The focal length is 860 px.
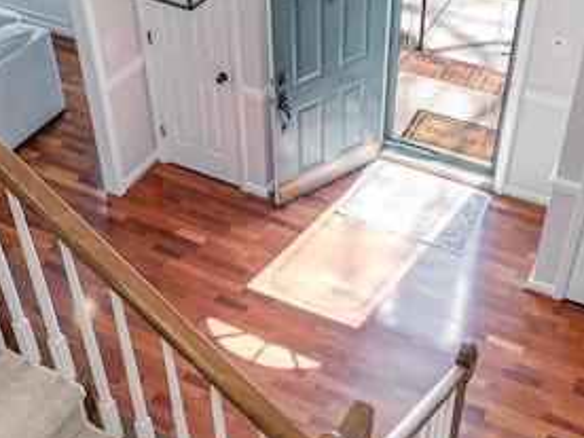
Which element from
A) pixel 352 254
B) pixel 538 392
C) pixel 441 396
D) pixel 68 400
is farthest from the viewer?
pixel 352 254

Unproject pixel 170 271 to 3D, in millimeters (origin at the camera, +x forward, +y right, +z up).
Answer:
(5333, -755, -333)

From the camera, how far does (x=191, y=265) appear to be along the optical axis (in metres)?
5.39

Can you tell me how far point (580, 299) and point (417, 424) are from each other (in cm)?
262

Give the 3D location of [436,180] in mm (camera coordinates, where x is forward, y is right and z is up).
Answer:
(6196, 1037, 264)

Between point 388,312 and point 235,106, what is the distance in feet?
5.77

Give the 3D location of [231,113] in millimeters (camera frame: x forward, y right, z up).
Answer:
(5837, -401, 694)

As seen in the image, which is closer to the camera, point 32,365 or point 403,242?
point 32,365

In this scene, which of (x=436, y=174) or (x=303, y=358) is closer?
(x=303, y=358)

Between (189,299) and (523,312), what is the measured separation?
1984 mm

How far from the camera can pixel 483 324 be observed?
4939 millimetres

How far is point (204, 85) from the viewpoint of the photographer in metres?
5.84

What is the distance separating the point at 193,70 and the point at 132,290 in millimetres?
4093

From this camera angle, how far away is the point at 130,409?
4.39 metres

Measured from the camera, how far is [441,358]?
4700 mm

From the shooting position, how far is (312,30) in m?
5.43

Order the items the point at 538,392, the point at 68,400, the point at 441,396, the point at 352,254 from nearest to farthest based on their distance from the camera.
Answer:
the point at 68,400
the point at 441,396
the point at 538,392
the point at 352,254

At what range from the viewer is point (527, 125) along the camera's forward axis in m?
5.73

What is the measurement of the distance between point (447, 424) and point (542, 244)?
1829mm

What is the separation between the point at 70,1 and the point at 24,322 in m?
3.56

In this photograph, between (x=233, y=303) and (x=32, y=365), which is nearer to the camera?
(x=32, y=365)

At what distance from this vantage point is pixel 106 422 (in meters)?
2.25

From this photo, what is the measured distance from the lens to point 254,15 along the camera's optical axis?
5.34m
